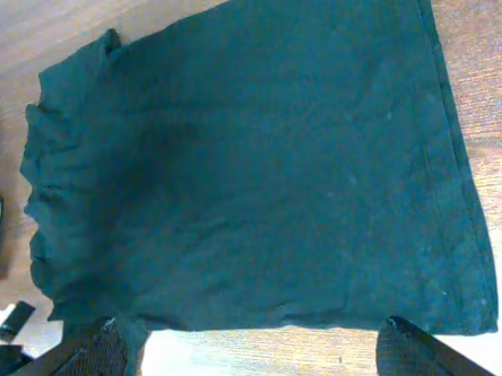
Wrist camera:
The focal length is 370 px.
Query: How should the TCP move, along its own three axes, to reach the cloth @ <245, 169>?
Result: 0.2 inches left, 2.5 inches down, 12.1 inches forward
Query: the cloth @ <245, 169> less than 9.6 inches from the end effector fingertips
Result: no
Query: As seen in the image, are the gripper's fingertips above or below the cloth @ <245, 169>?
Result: below
